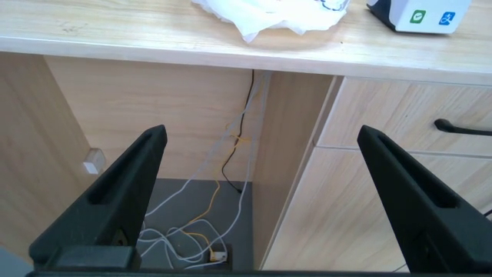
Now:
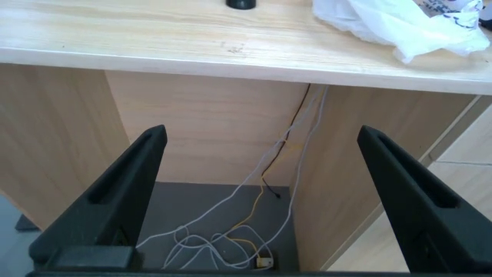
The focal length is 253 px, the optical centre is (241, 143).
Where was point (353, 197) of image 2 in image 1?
[277, 188]
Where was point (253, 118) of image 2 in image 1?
[201, 111]
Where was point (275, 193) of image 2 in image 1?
[236, 188]
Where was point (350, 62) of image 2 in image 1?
[189, 42]
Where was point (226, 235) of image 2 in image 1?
[182, 229]
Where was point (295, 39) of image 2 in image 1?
[149, 21]
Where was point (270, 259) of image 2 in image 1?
[224, 253]
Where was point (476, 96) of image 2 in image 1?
[333, 77]
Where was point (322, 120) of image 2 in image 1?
[266, 112]
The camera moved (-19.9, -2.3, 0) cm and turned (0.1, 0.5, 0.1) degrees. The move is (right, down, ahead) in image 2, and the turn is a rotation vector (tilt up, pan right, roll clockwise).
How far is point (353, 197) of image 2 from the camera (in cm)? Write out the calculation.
Match in image 1: (277, 188)
Lens distortion: small
Corrected for the turn = (277, 188) rotated by (-0.1, -0.5, -0.1) degrees = (275, 188)
Disparity in x = 275 - 353 = -78 px
Pixels from centre = 275 - 241 = 34 px
Depth = (focal length * move right - pixels from centre * move ahead) / disparity = (253 * (-19.9) - 34 * 0) / (-78) = (-5034.7 - 0) / (-78) = -5034.7 / (-78) = 64.5 cm
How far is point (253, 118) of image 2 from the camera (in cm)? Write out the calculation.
Match in image 1: (201, 111)
Lens distortion: small
Corrected for the turn = (201, 111) rotated by (-0.1, -0.5, -0.1) degrees = (199, 111)
Disparity in x = 199 - 253 = -54 px
Pixels from centre = 199 - 241 = -42 px
Depth = (focal length * move right - pixels from centre * move ahead) / disparity = (253 * (-19.9) - (-42) * 0) / (-54) = (-5034.7 - 0) / (-54) = -5034.7 / (-54) = 93.2 cm
